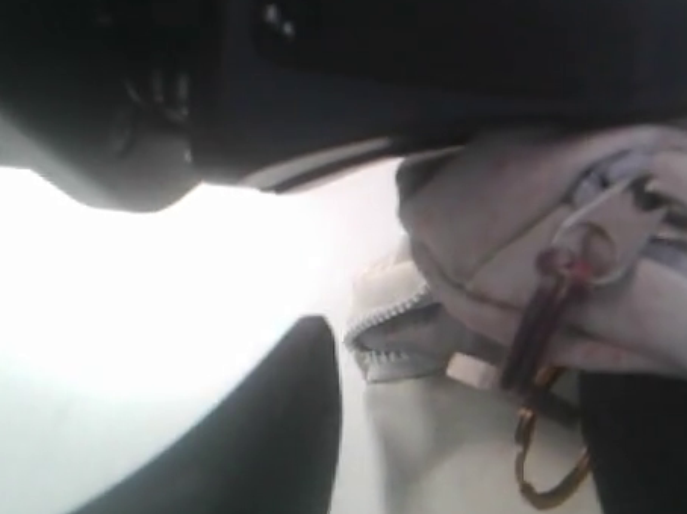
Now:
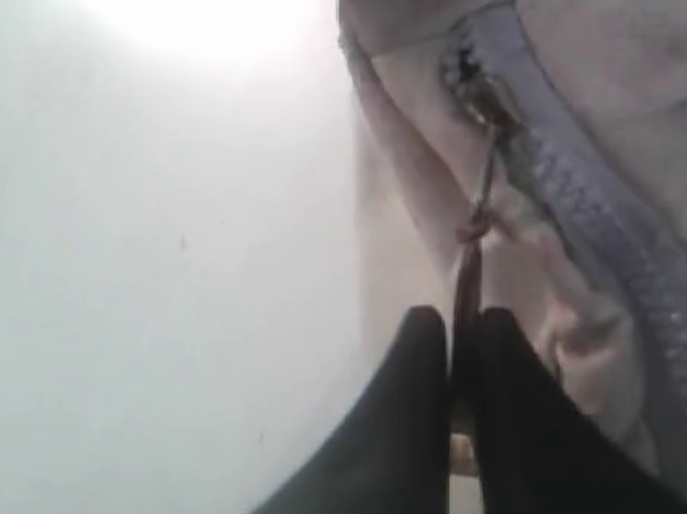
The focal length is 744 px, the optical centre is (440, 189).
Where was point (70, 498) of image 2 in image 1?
out of view
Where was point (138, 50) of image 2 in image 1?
[104, 393]
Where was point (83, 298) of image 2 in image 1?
out of view
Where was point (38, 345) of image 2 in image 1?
out of view
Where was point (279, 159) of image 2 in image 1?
hidden
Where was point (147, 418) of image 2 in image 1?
out of view
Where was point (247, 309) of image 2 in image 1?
out of view
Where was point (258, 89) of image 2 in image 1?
hidden
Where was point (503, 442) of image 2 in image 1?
on the gripper
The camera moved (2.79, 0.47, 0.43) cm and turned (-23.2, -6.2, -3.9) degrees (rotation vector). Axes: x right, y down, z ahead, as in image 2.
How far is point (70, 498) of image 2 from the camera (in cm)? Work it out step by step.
In image 1: out of view, so can't triangulate
Depth by eye ~ 28.8 cm
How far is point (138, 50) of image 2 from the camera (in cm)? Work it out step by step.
In image 1: (104, 393)
Lens distortion: small
Corrected for the turn = (104, 393) rotated by (23.2, 6.2, 3.9) degrees = (201, 65)
Shift in x = 201 - 138 = 63 px
Pixels from centre = 201 - 440 = -239 px
Depth = (focal length * move right - pixels from centre * move ahead) / shift = (744 * 2.79 - (-239) * 0.43) / 63 = (2075.76 - (-102.77)) / 63 = 2178.53 / 63 = 34.6 cm
